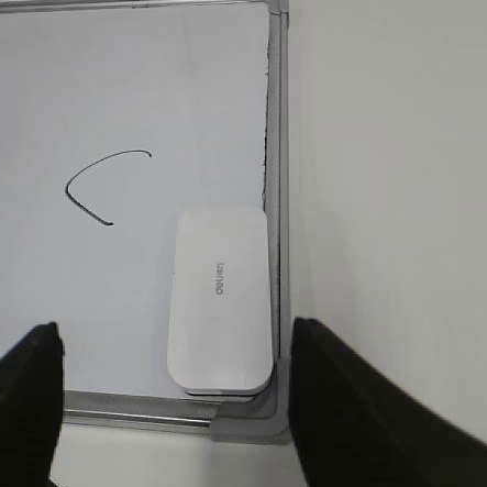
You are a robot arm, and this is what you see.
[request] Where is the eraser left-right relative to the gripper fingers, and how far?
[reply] 0.033 metres to the right
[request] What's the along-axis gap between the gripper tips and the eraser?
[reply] ~0.190 metres
